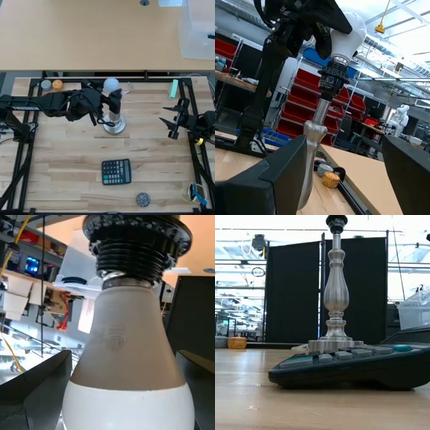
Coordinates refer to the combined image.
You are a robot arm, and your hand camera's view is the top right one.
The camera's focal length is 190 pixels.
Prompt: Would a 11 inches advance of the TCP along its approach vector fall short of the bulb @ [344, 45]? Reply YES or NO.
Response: NO.

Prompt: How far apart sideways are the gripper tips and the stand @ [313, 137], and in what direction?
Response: 1.2 inches left.

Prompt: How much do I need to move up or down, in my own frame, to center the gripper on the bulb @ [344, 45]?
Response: 1.6 inches up.

